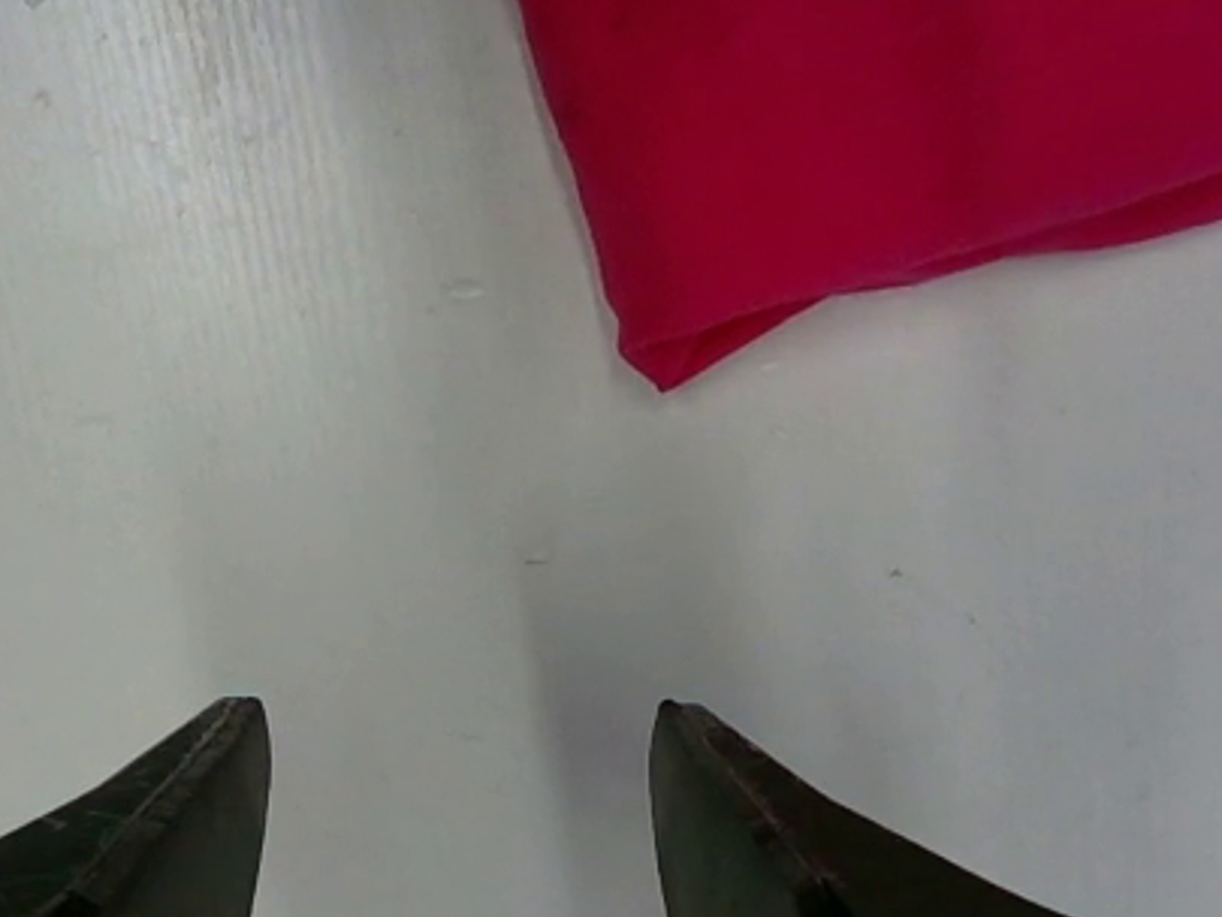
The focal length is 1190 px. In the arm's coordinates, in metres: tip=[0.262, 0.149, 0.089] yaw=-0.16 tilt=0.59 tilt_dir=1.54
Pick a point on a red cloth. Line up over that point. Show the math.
Red cloth: at (843, 64)
Going straight down, the gripper lands at: (500, 547)
Offset right in the picture ≈ 0.057 m
Offset up in the picture ≈ 0.086 m
Picture right, in the arm's axes = (cos(yaw), sin(yaw)) = (cos(-0.16), sin(-0.16)) = (0.987, -0.159)
Picture up, in the arm's axes = (-sin(yaw), cos(yaw)) = (0.159, 0.987)
Move = offset right · picture right + offset up · picture up = 0.057 · (0.987, -0.159) + 0.086 · (0.159, 0.987) = (0.070, 0.076) m
Goal = tip + move = (0.262, 0.149) + (0.070, 0.076) = (0.332, 0.225) m
Length of the move = √(0.070² + 0.076²) = 0.103 m
Lined up already (within 0.02 m)? 0.103 ≥ 0.02, so no
